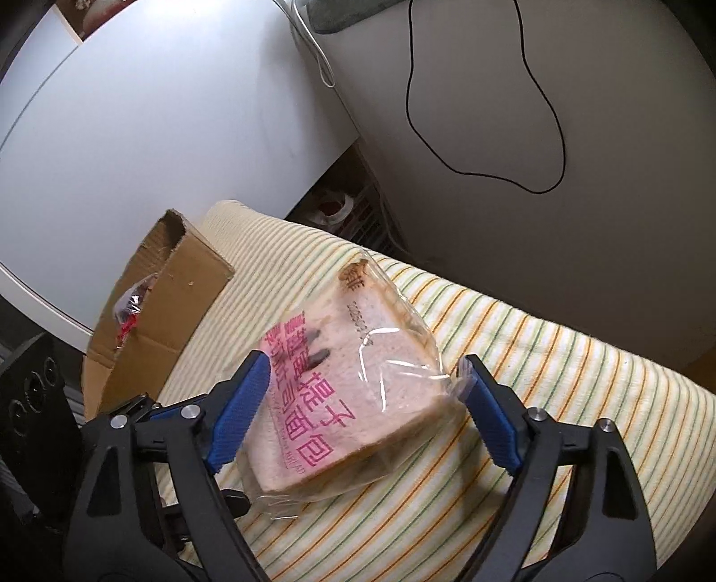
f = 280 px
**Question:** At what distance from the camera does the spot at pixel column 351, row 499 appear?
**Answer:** Roughly 0.101 m

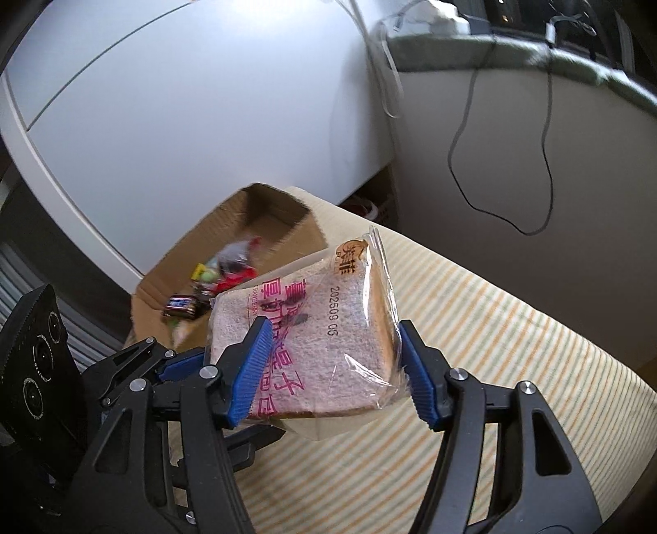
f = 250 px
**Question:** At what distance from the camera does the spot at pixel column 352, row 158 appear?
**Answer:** Roughly 0.528 m

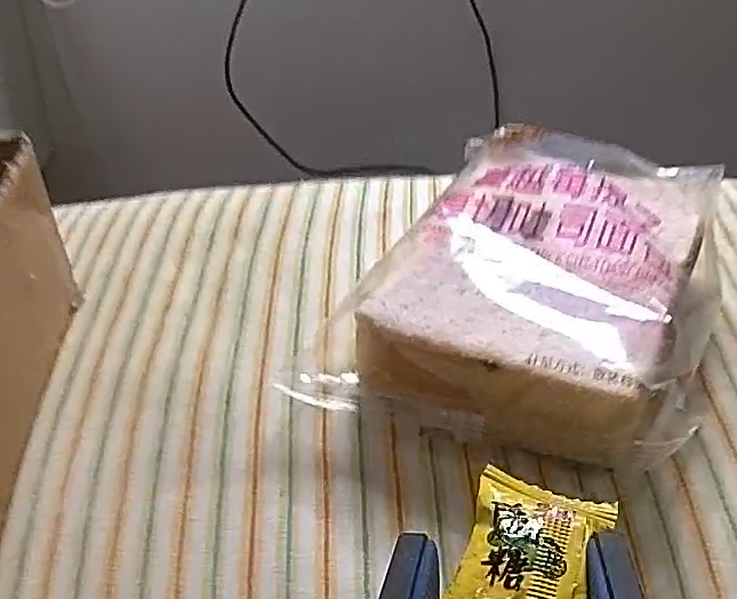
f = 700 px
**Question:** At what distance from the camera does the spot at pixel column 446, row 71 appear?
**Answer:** Roughly 0.554 m

